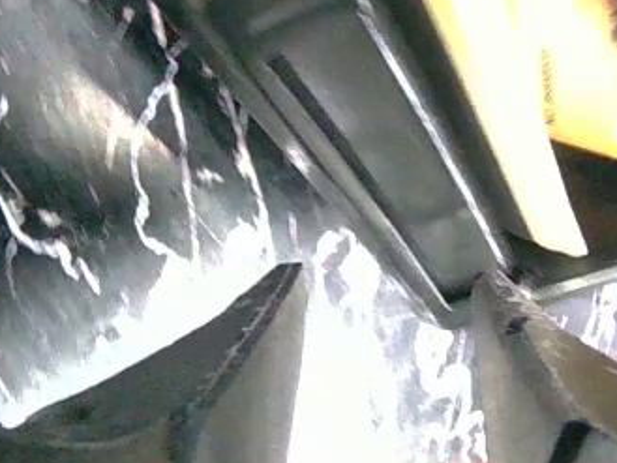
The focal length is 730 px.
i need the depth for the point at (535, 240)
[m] 0.162 metres
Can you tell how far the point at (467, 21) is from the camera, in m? 0.107 metres
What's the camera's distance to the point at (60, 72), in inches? 4.9 inches
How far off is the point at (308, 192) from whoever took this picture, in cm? 17.9 centimetres
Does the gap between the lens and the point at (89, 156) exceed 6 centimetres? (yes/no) Yes
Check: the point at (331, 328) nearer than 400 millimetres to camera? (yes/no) Yes
